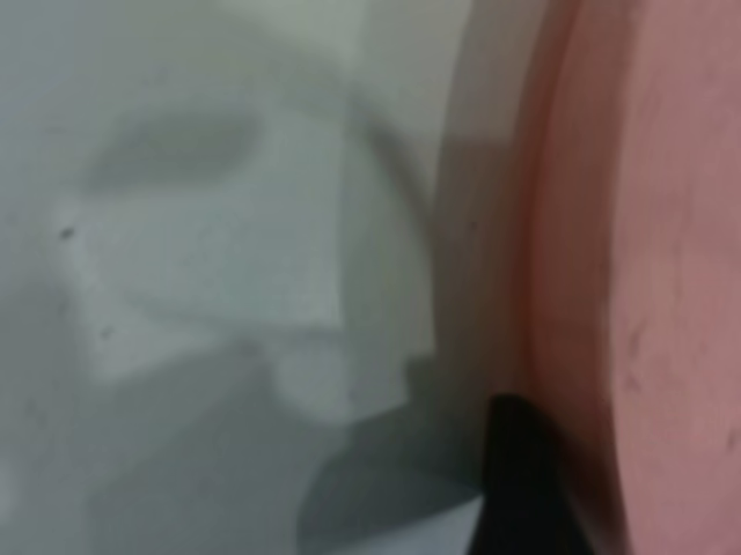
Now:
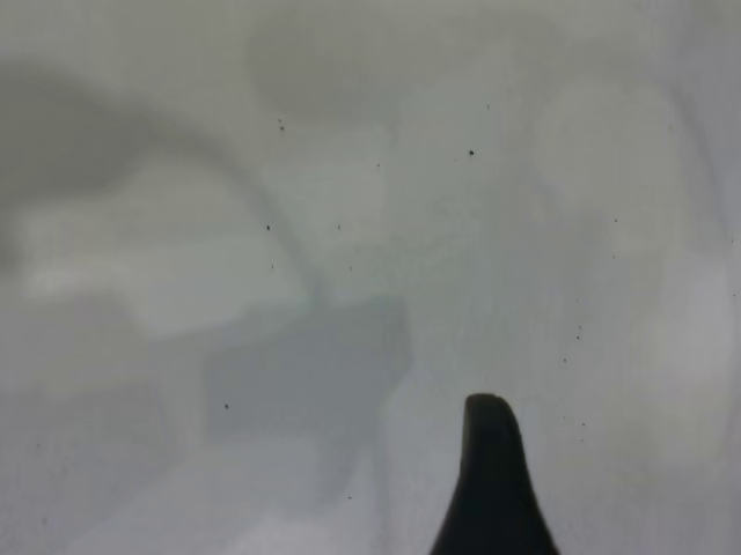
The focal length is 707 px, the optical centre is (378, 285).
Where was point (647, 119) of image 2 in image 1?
out of view
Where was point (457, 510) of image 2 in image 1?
on the gripper
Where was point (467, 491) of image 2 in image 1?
on the gripper
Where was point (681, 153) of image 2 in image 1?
out of view
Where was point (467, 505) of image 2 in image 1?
on the gripper
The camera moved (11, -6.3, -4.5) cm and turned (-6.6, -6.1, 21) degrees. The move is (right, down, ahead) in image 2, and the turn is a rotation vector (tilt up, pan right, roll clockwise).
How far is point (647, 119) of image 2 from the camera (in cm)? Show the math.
In image 1: out of view, so can't triangulate
Depth ≈ 17.3 cm
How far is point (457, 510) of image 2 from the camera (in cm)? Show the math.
In image 1: it moves with the camera, so can't triangulate
Depth ≈ 9.1 cm
